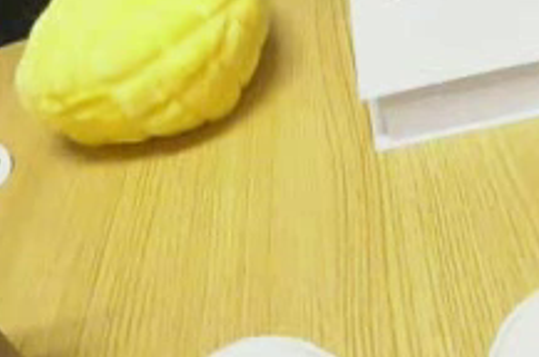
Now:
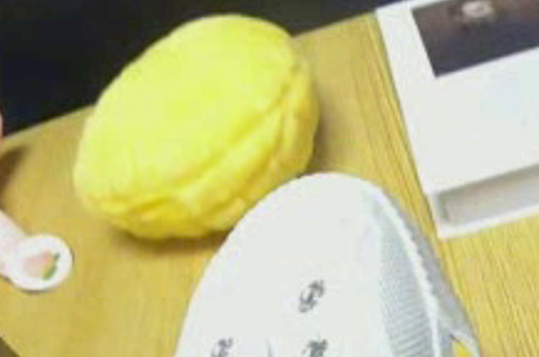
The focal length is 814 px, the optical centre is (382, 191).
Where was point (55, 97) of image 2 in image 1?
[24, 22]
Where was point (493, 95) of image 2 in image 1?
[443, 13]
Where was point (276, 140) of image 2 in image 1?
[218, 44]
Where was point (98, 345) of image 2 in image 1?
[21, 248]
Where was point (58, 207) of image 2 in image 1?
[6, 116]
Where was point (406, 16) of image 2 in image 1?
out of view
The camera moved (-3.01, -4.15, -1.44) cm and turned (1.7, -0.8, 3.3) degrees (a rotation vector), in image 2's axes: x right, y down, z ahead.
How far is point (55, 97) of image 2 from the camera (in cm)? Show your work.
Match in image 1: (24, 22)
Lens distortion: too large to triangulate
Depth ≈ 83.1 cm
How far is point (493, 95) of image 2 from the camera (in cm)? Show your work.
Match in image 1: (443, 13)
Lens distortion: too large to triangulate
Depth ≈ 48.2 cm
